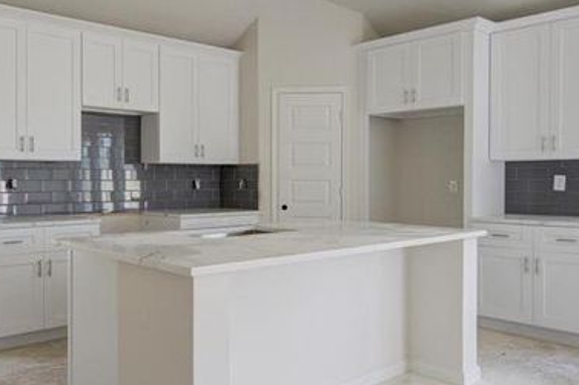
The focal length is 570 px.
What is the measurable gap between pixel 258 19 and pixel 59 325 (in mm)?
3298

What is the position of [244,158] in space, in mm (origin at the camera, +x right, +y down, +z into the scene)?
(-480, -339, 5626)

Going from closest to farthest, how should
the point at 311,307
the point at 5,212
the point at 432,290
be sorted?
the point at 311,307, the point at 432,290, the point at 5,212

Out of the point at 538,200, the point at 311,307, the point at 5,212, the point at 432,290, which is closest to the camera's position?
the point at 311,307

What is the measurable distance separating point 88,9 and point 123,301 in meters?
3.08

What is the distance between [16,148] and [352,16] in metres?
3.33

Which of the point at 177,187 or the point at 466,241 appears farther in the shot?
the point at 177,187

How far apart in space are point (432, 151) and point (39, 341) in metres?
3.88

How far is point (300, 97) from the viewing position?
5.54 meters

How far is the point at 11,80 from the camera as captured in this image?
401 centimetres

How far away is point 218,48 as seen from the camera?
546cm

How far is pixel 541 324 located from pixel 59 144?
12.8 ft

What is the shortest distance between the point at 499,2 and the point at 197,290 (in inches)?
160

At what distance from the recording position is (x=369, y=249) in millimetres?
2700

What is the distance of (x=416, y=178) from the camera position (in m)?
5.80

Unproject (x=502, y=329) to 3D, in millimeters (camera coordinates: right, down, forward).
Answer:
(1612, 1062, 4804)

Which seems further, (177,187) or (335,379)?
(177,187)

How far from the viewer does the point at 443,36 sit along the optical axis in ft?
16.5

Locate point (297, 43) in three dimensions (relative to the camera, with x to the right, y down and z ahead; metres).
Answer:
(0.03, -1.43, 5.53)

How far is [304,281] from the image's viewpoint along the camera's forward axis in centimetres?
295

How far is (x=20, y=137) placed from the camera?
13.5 ft

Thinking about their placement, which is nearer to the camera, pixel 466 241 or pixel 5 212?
pixel 466 241

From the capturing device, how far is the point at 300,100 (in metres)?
5.54
